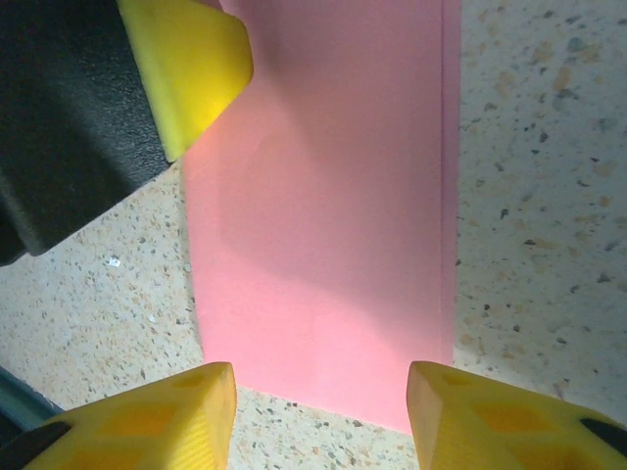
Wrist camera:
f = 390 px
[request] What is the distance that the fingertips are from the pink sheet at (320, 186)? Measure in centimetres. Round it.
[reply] roughly 6 cm
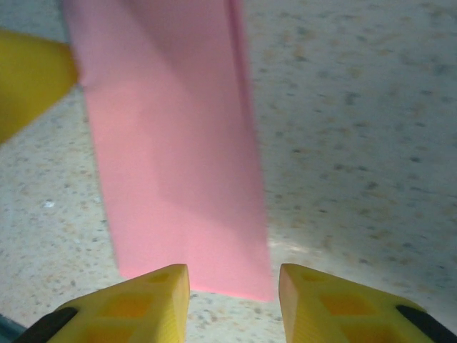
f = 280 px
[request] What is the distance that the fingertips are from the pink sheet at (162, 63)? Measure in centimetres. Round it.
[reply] roughly 10 cm
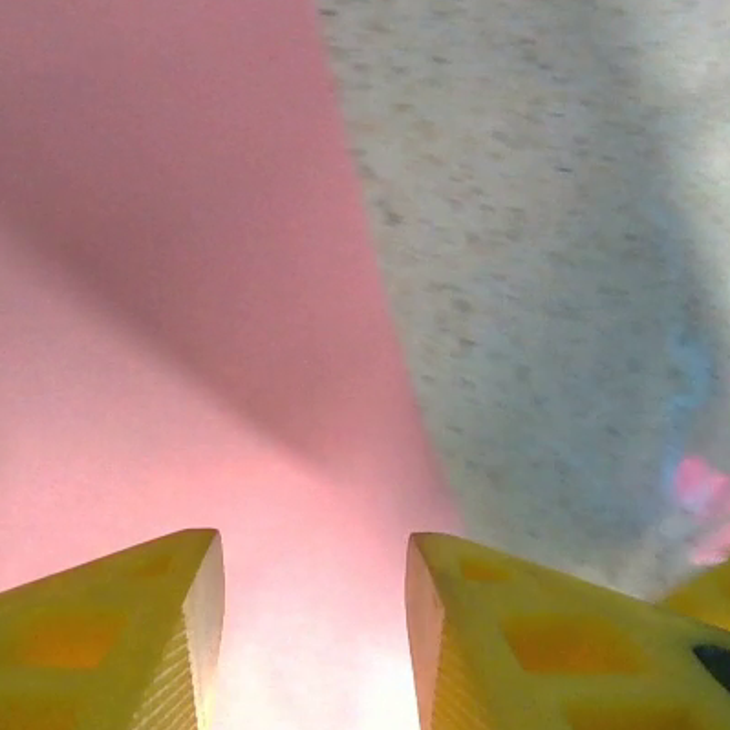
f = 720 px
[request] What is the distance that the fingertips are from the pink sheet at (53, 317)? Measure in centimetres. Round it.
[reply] roughly 5 cm
